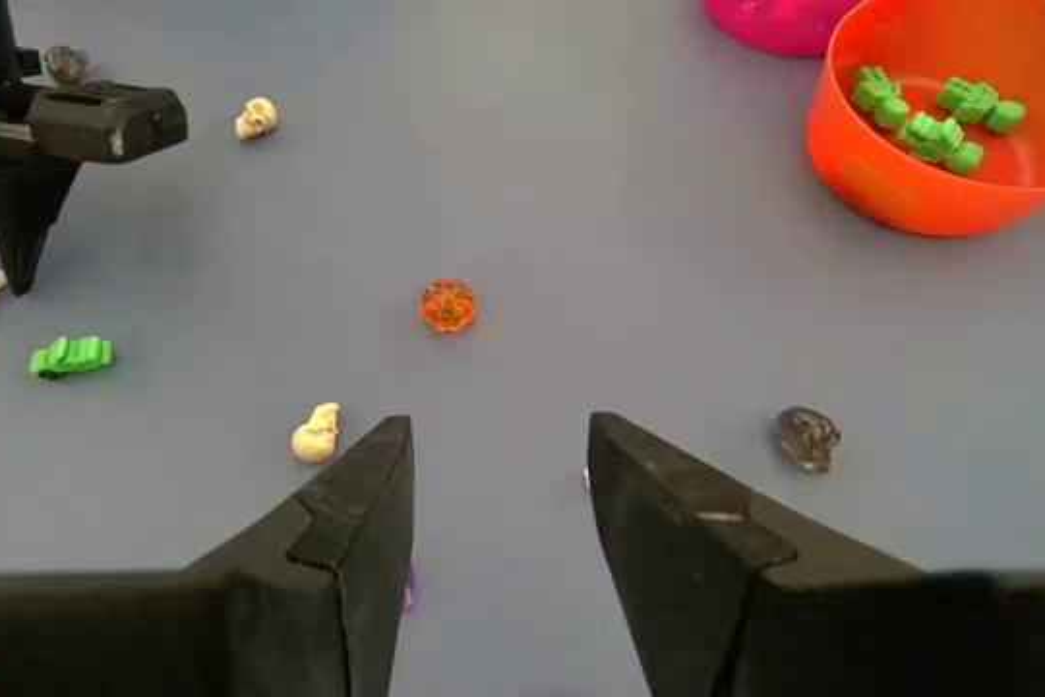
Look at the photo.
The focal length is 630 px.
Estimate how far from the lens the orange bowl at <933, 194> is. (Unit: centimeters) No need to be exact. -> 25 cm
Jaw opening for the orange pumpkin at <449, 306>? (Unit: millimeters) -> 24 mm
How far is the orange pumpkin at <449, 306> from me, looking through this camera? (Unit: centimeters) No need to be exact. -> 26 cm
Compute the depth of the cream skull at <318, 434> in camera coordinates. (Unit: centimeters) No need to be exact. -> 24 cm
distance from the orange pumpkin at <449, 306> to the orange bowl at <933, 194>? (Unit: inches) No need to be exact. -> 8 in
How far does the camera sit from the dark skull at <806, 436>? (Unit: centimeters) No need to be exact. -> 23 cm
